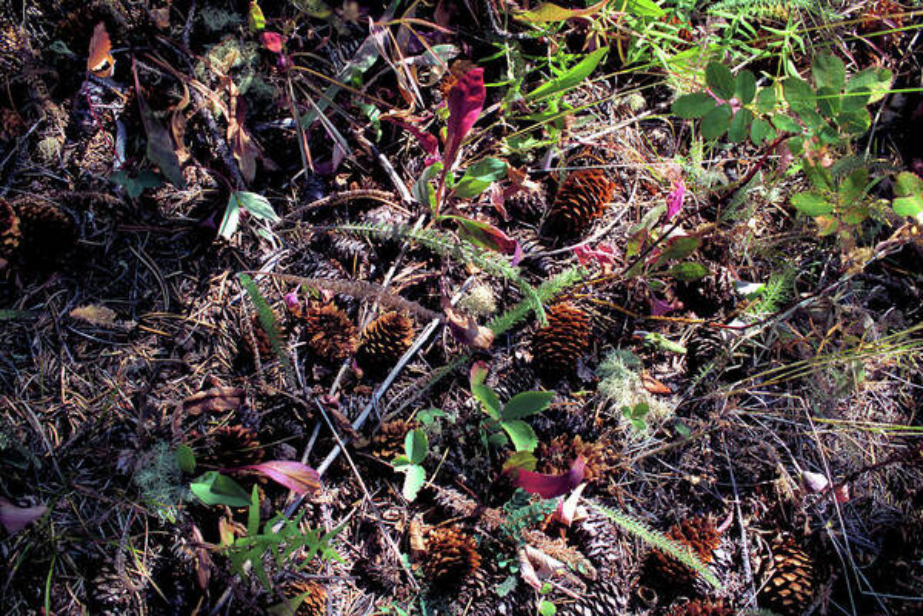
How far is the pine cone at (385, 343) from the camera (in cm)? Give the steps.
Edges: (359, 339), (413, 339)
True size ≈ 3.6 cm
Size in pixels = 413 - 359 = 54 px
Focal length ≈ 1290 px
Distance from the camera = focal length × true size / size in pixels = 1290 × 3.6 / 54 = 86.0 cm
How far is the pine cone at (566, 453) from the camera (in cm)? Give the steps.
Edges: (538, 449), (616, 463)
True size ≈ 5.2 cm
Size in pixels = √((616 - 538)² + (463 - 449)²) = 79 px
Distance from the camera = focal length × true size / size in pixels = 1290 × 5.2 / 79 = 84.9 cm
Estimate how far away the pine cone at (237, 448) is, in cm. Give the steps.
Edges: (203, 453), (265, 453)
True size ≈ 4.0 cm
Size in pixels = 265 - 203 = 62 px
Distance from the camera = focal length × true size / size in pixels = 1290 × 4.0 / 62 = 83.2 cm
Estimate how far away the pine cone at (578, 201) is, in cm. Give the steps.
Edges: (595, 168), (564, 244)
True size ≈ 5.7 cm
Size in pixels = √((595 - 564)² + (244 - 168)²) = 82 px
Distance from the camera = focal length × true size / size in pixels = 1290 × 5.7 / 82 = 89.7 cm
